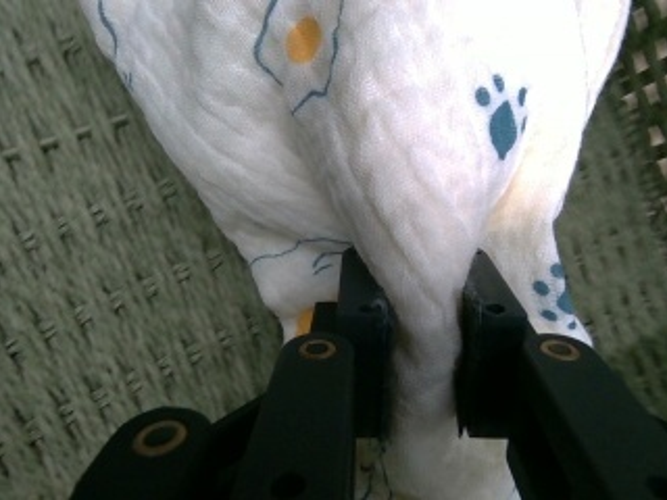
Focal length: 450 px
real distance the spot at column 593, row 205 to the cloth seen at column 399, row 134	12.5cm
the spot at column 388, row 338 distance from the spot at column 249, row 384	8.1cm
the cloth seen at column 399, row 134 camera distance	7.9cm
